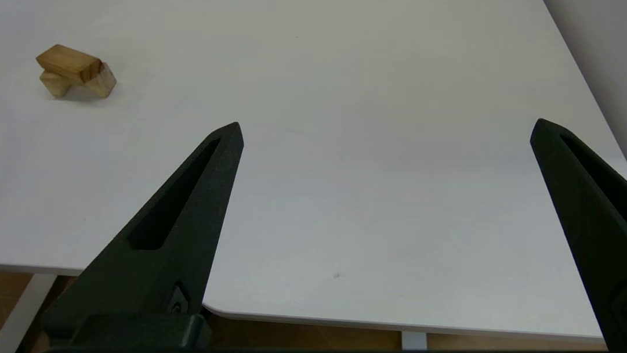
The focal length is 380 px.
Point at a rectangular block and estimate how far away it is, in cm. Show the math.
Position in the image: (62, 61)
Opposite edges: (42, 53), (96, 74)
Size in the image = √((96 - 42)² + (74 - 53)²) = 58 px
Physical size ≈ 6.2 cm
Depth = focal length · physical size / size in the image = 380 · 6.2 / 58 = 40.6 cm
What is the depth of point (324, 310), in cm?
28.2
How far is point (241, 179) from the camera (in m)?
0.36
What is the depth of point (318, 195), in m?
0.35
